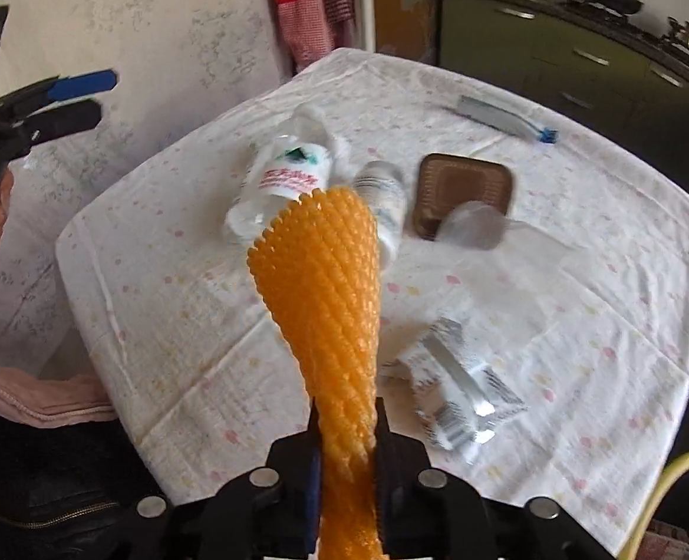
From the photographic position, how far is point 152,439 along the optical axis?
19.1 cm

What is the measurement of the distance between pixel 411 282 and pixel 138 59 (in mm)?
916

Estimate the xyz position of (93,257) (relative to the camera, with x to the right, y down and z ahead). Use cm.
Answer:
(-25.0, -2.9, 30.0)

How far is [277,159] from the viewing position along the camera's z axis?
0.825ft

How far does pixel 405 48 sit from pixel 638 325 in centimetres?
132.6

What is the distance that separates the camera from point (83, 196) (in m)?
0.726

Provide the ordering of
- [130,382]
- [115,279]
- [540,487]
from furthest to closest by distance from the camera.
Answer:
1. [115,279]
2. [130,382]
3. [540,487]

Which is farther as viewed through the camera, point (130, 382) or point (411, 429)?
point (130, 382)

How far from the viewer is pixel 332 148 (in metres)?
0.291

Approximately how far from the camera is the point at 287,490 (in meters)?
0.070

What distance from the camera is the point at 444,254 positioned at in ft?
0.858

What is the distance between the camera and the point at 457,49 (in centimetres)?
128.8

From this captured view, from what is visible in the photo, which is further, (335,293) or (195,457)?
(195,457)

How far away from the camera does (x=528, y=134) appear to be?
0.348 meters

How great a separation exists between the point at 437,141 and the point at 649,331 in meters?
0.276

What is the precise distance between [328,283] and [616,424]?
8.23 inches

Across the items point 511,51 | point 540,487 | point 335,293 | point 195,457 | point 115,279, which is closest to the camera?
point 335,293

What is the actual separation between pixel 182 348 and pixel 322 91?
0.393 metres

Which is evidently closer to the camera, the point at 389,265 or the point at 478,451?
the point at 478,451

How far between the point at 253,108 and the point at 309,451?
466mm

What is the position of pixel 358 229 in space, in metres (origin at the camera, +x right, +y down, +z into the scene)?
(0.004, -0.017, 0.120)

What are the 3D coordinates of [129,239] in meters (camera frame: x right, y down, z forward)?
(-0.209, -0.045, 0.308)

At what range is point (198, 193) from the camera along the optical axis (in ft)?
1.100
